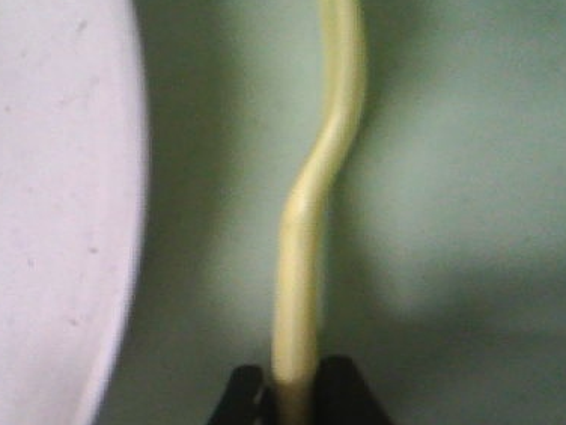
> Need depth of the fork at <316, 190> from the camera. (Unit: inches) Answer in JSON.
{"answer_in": 5}
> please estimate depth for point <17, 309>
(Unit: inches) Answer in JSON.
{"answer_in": 5}
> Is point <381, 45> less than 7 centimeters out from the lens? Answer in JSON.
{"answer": false}
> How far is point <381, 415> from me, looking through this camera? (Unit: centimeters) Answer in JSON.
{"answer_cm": 10}
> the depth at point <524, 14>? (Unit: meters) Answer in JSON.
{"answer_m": 0.12}
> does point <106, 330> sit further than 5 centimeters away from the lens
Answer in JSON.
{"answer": true}
